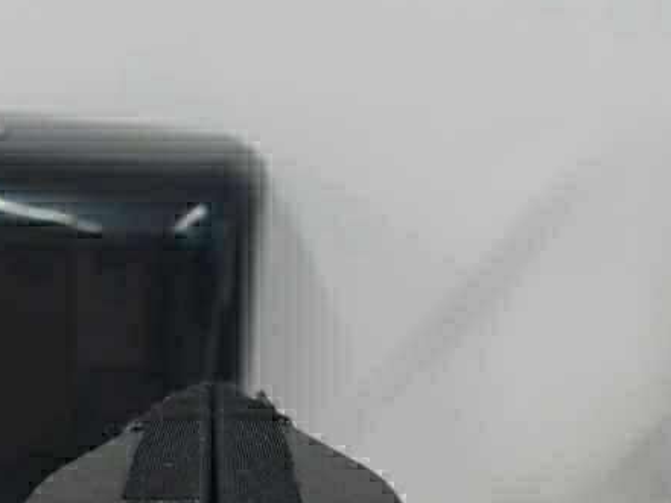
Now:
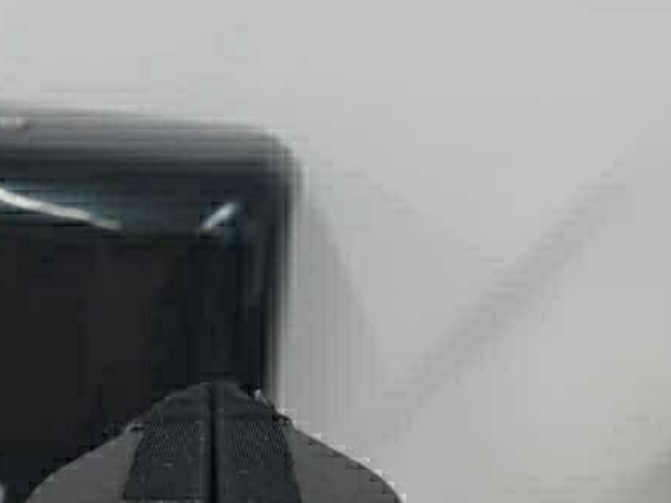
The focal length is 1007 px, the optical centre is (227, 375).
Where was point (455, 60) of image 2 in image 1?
[417, 69]
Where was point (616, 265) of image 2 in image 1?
[575, 264]
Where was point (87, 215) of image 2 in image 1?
[62, 215]
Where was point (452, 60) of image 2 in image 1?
[414, 69]
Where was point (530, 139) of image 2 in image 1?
[489, 144]
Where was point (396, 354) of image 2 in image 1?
[365, 354]
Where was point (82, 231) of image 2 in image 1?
[57, 232]
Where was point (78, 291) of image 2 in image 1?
[57, 290]
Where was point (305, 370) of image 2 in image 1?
[278, 369]
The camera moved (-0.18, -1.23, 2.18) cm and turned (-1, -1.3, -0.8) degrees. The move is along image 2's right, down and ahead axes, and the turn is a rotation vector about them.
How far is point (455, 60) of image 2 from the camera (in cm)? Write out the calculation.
Same point in image 1: (417, 69)
Lens distortion: small
With the camera's turn undone = (417, 69) rotated by (1, 1.3, 0.8) degrees = (446, 51)
Shift in x = 446 - 455 = -9 px, too small to triangulate
Depth by eye ~ 63.2 cm
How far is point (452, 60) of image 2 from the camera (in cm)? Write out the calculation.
Same point in image 1: (414, 69)
Lens distortion: small
With the camera's turn undone = (414, 69) rotated by (1, 1.3, 0.8) degrees = (443, 51)
Shift in x = 443 - 452 = -9 px, too small to triangulate
Depth by eye ~ 63.2 cm
